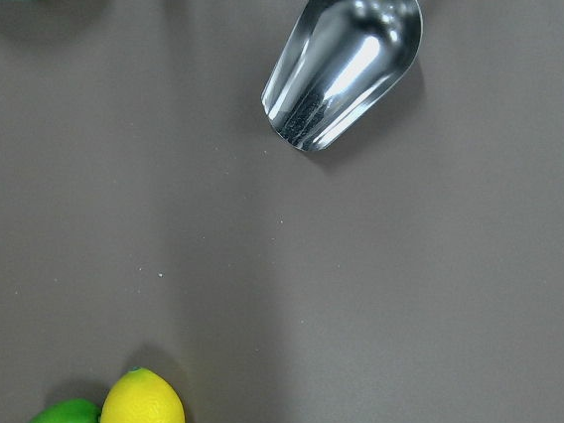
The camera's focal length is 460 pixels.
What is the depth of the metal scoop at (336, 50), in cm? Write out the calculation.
Real size ~ 9.5 cm
Opposite edges: (294, 27), (395, 84)
Size in pixels = sqrt((395 - 294)**2 + (84 - 27)**2) = 116 px
Depth = focal length * real size / size in pixels = 460 * 9.5 / 116 = 37.7 cm
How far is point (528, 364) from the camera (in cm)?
37.5
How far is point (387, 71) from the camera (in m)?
0.370
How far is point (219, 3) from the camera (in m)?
0.416
